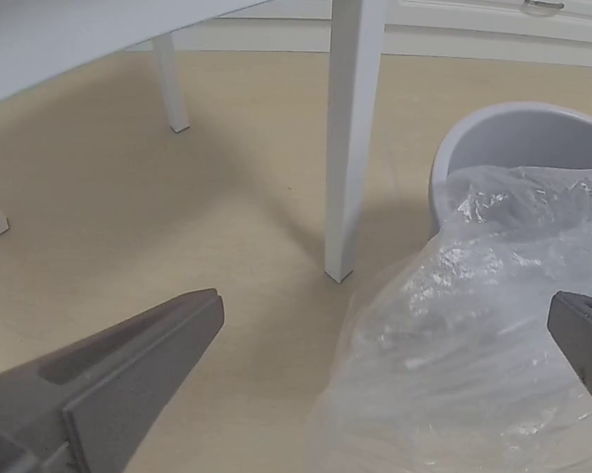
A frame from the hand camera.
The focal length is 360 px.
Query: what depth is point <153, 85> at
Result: 677 mm
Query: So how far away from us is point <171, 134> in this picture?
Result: 596 mm
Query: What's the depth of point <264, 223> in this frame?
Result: 496 mm
